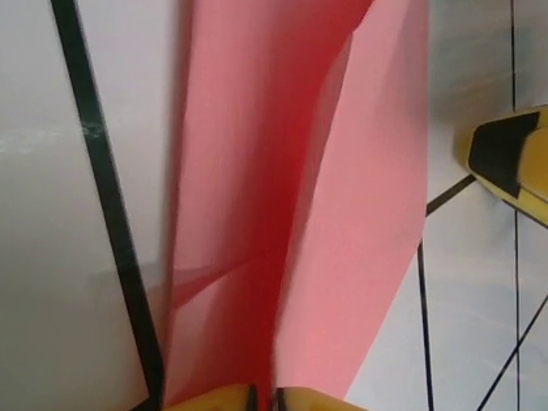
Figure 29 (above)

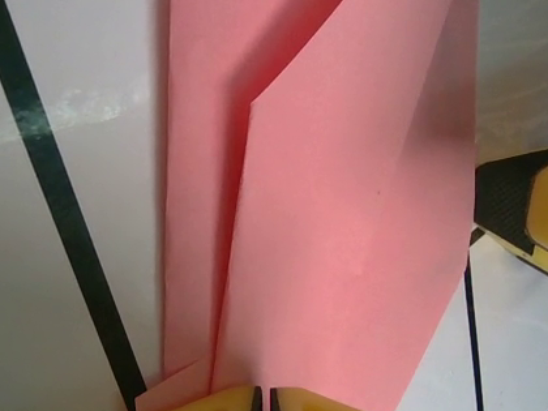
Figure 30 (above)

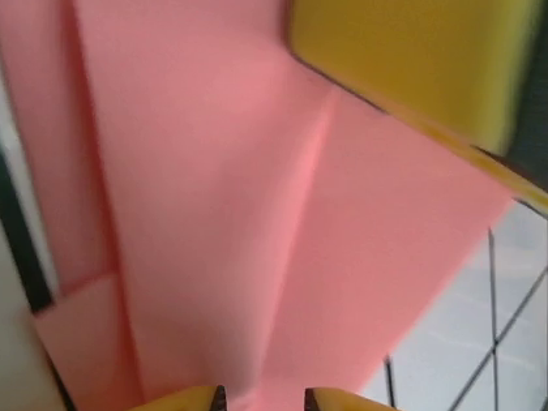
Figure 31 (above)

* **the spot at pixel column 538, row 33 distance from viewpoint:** 69 mm
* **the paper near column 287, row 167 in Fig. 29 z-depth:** 104 mm
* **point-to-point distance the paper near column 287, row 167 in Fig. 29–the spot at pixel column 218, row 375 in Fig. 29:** 42 mm
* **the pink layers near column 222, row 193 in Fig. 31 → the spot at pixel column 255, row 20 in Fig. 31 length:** 32 mm
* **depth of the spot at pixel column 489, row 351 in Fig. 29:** 220 mm
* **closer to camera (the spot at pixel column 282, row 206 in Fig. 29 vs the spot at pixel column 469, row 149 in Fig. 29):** the spot at pixel column 282, row 206 in Fig. 29
